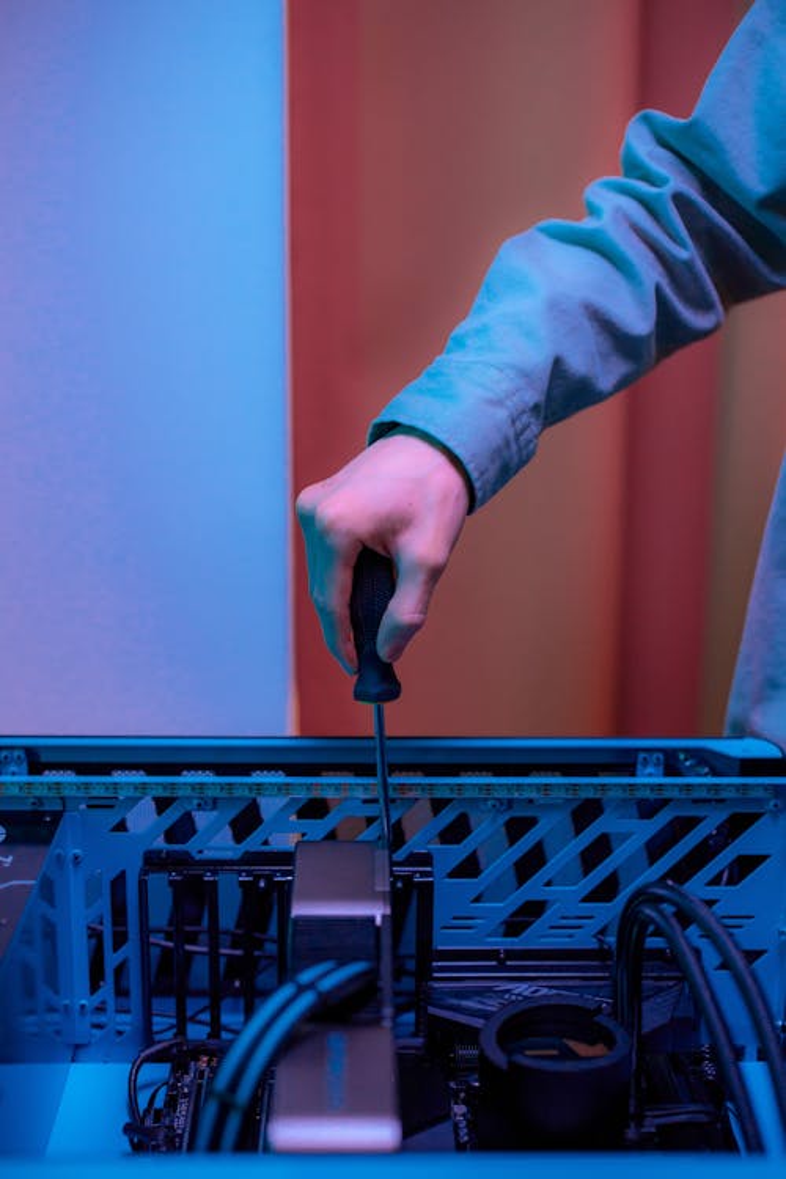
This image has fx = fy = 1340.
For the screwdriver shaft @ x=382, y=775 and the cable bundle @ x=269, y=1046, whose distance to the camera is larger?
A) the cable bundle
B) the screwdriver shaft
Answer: B
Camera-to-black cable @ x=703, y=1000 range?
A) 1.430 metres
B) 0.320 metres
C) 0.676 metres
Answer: C
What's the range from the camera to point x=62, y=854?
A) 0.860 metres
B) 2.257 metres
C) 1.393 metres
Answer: A
